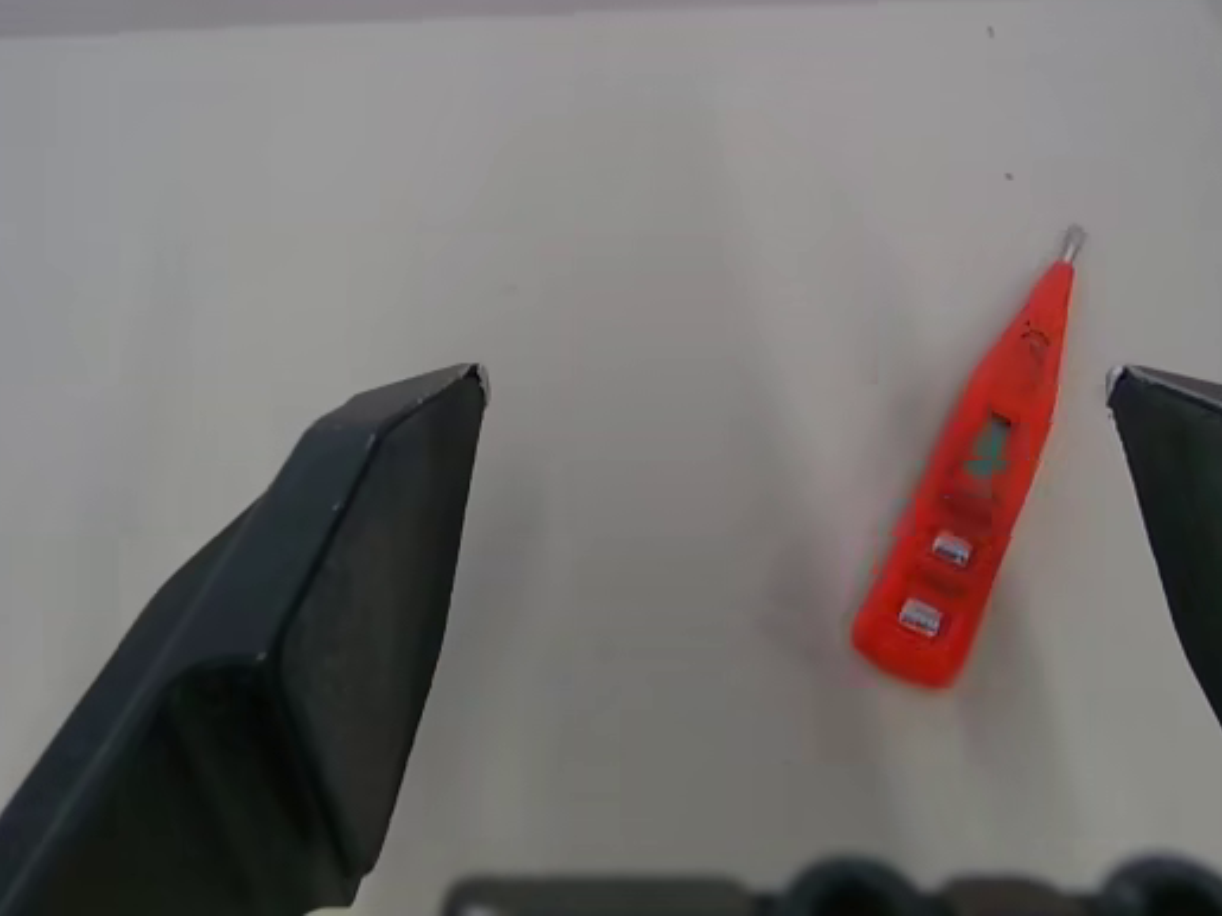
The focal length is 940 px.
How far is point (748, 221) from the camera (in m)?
0.214
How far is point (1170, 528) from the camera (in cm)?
9.1
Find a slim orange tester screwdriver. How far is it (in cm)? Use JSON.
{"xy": [924, 608], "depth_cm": 15.3}
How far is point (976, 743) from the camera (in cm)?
14.5
